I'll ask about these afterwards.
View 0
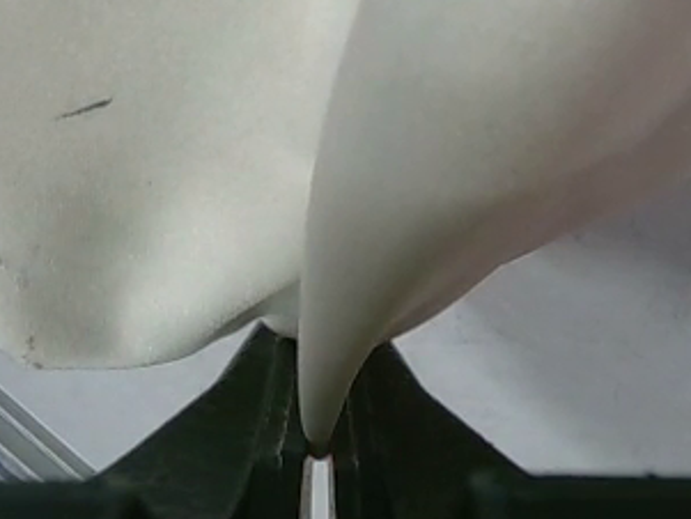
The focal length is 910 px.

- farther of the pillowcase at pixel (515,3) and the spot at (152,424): The spot at (152,424)
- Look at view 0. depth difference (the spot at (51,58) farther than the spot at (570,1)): 3.9 centimetres
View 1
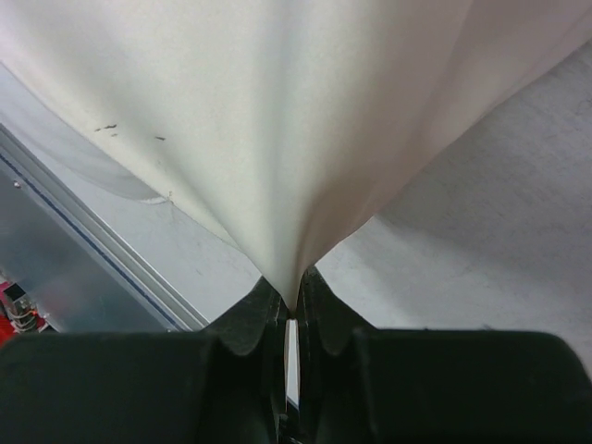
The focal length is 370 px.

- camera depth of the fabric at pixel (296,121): 11.4 centimetres
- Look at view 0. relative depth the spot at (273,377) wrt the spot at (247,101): -3.4 centimetres
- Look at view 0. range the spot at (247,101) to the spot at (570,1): 5.6 centimetres
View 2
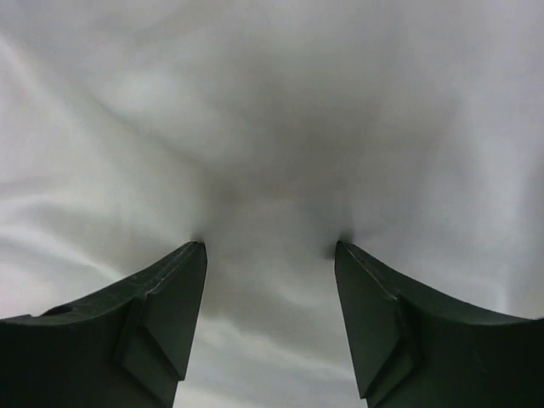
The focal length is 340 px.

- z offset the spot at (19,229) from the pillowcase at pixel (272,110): 3.8 centimetres
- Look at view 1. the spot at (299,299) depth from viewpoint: 11.3 centimetres
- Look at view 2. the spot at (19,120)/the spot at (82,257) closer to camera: The spot at (19,120)
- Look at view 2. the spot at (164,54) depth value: 10.1 centimetres
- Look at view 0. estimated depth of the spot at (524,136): 11.6 centimetres
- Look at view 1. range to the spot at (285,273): 11.4 centimetres
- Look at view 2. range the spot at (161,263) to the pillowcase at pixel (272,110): 6.3 centimetres
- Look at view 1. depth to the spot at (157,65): 13.3 centimetres
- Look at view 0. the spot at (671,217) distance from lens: 15.4 centimetres
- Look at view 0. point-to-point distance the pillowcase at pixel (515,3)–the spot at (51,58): 7.9 centimetres
